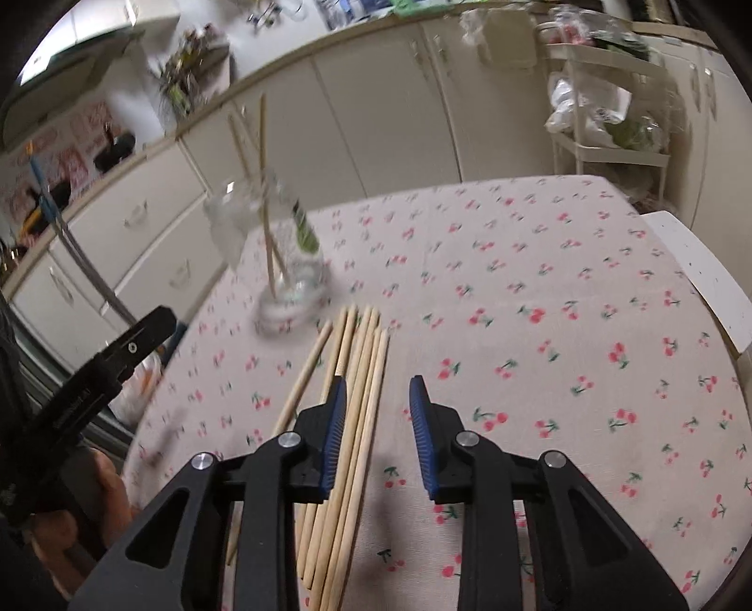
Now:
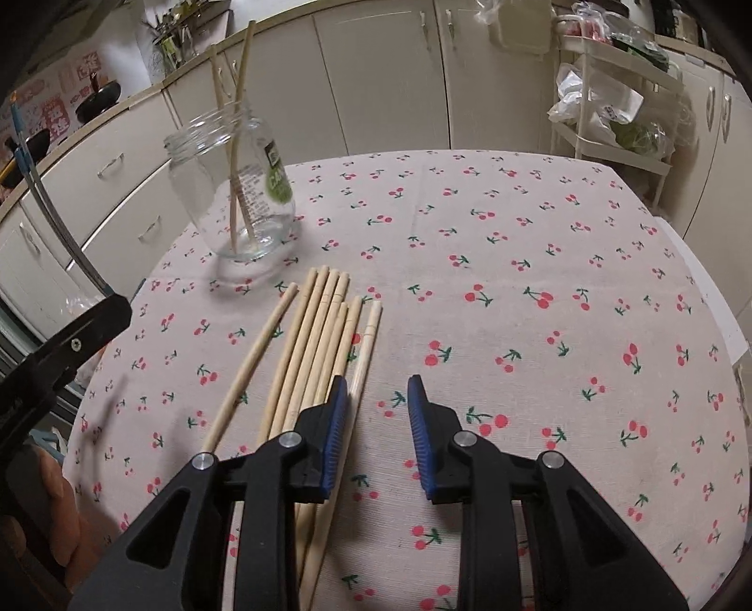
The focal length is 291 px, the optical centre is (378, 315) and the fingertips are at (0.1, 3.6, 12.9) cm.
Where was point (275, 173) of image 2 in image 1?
[304, 228]
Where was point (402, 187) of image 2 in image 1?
[413, 227]
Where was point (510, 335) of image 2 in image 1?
[508, 348]
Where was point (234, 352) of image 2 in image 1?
[283, 381]
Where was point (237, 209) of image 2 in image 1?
[273, 260]
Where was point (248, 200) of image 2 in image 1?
[281, 252]
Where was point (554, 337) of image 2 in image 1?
[546, 346]
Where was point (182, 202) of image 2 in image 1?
[221, 255]
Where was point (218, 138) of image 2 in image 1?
[252, 203]
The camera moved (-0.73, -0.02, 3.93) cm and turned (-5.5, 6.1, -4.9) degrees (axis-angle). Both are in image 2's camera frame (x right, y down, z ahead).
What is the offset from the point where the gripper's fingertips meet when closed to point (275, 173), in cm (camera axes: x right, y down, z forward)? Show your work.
Match in image 1: (304, 228)
Lens distortion: too large to triangulate
Depth by eye ≈ 18.1 cm
Right of the camera ≈ -7.4 cm
Down from the camera ≈ -10.2 cm
Offset = (right, down, depth) - fingertips = (-7.4, -10.2, 18.1) - (0.1, 3.6, 12.9) = (-7.5, -13.8, 5.2) cm
Between the fingers? no
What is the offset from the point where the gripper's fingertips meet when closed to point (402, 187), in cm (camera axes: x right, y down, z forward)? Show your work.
Match in image 1: (413, 227)
Lens distortion: too large to triangulate
Depth by eye ≈ 24.9 cm
Right of the camera ≈ 2.2 cm
Down from the camera ≈ -11.8 cm
Offset = (right, down, depth) - fingertips = (2.2, -11.8, 24.9) - (0.1, 3.6, 12.9) = (2.1, -15.4, 12.0) cm
Between the fingers? no
